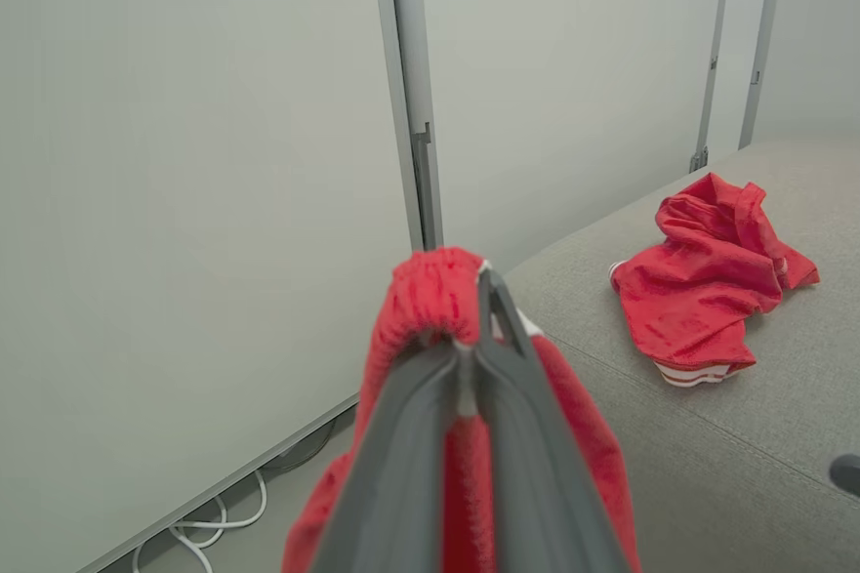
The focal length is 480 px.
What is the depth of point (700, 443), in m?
0.402
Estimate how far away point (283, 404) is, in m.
0.725
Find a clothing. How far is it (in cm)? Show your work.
Pixel: (706, 279)
Opposite edges: (631, 335), (776, 235)
Apparent size = sqrt((776 - 631)^2 + (335 - 235)^2) = 176 px
Real size ≈ 16.8 cm
Distance = focal length * real size / apparent size = 480 * 16.8 / 176 = 45.8 cm
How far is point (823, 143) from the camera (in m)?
0.982
